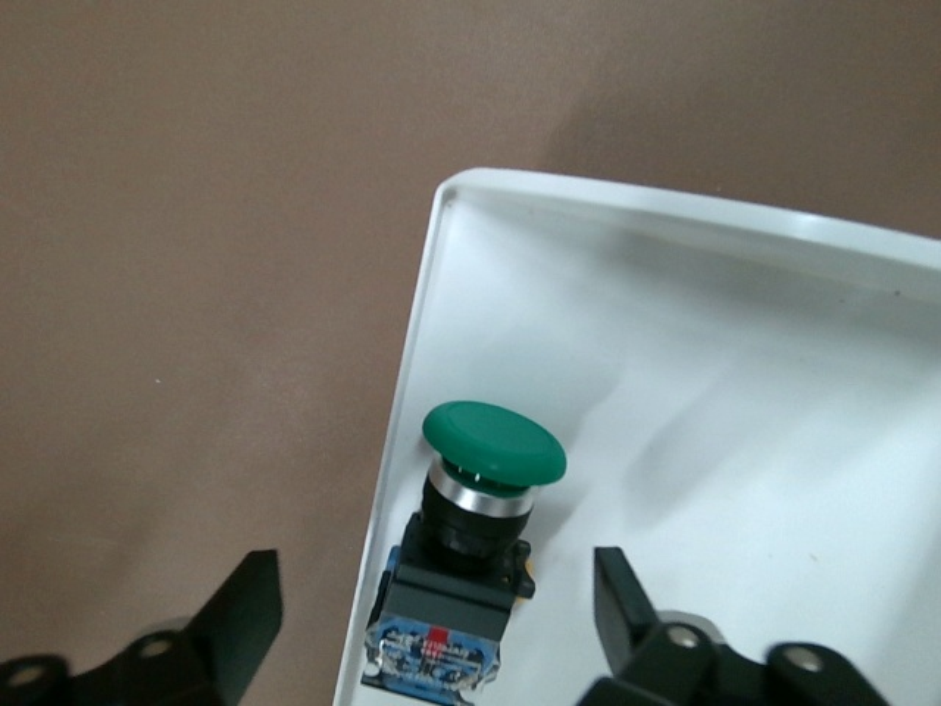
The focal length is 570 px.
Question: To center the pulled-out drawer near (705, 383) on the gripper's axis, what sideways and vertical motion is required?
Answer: Right: 8.9 centimetres and up: 4.7 centimetres

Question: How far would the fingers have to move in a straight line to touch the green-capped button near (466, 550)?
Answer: Around 1.6 centimetres

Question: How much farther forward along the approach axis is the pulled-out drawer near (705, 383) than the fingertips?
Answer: Around 3.3 centimetres

